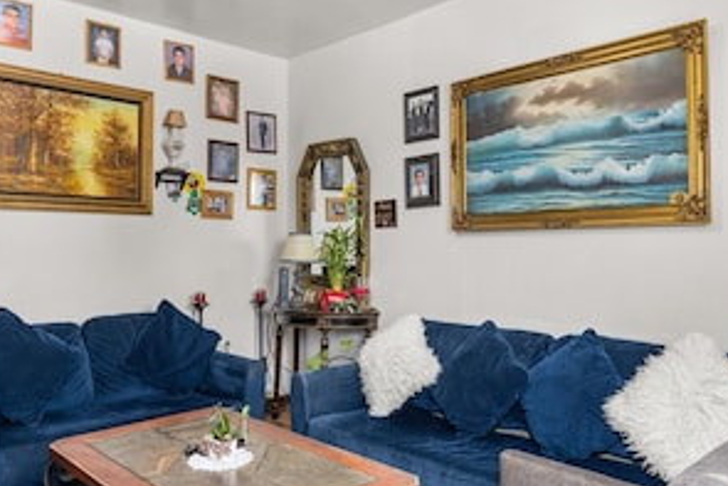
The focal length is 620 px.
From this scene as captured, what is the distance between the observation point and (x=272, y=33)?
168 inches

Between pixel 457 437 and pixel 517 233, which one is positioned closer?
pixel 457 437

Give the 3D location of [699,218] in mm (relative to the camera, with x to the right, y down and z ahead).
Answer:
(1464, -106, 2695)

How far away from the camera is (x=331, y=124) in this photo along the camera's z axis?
446cm

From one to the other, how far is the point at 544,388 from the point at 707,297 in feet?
2.84

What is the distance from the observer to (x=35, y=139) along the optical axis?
361cm

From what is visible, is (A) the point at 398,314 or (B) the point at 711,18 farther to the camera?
(A) the point at 398,314

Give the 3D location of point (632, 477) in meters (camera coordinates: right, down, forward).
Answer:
(0.98, 0.85, 2.23)

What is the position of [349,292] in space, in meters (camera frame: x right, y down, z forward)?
(-0.10, 0.33, 4.17)

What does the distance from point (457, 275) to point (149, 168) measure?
2103 mm

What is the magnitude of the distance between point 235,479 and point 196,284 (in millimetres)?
2417

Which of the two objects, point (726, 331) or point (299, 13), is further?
point (299, 13)

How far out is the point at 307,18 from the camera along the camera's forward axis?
13.1ft

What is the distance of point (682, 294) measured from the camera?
2.77 m

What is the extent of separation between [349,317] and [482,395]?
1457 millimetres

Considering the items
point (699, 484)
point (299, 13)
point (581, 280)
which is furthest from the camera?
point (299, 13)

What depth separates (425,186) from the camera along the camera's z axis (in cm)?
386

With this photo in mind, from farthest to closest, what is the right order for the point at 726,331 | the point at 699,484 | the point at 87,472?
the point at 726,331, the point at 87,472, the point at 699,484

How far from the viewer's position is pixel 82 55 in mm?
3810

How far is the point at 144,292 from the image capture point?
4.07 metres

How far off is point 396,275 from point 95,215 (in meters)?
1.92

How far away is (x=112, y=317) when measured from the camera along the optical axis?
3740 mm

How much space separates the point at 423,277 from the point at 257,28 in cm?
200
